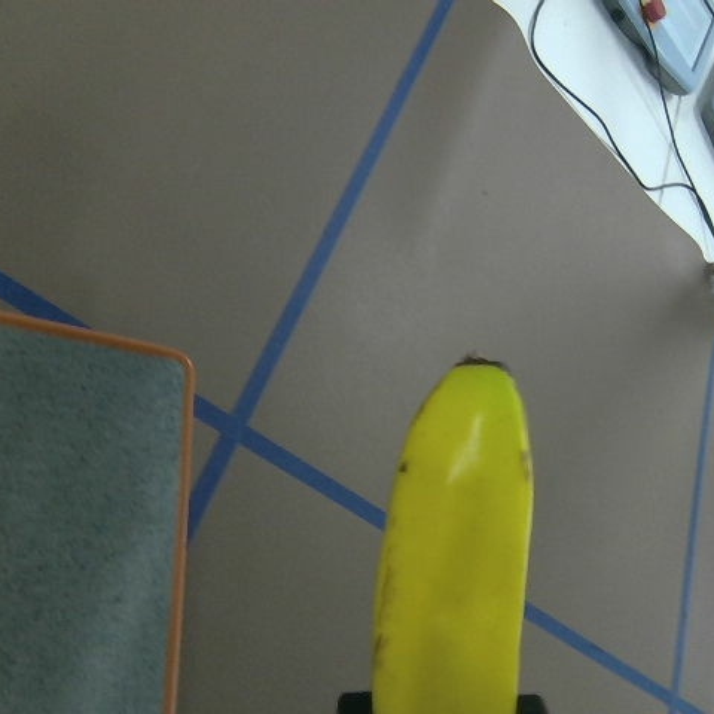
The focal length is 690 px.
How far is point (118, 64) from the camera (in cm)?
34.4
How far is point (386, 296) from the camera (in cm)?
42.2
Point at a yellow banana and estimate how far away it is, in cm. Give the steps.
Pixel: (454, 561)
Edges: (386, 532), (528, 543)
Apparent span = √((528 - 386)² + (543 - 532)²) = 142 px
Actual span ≈ 3.2 cm
Depth = focal length × actual span / apparent span = 690 × 3.2 / 142 = 15.5 cm
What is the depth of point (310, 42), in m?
0.42
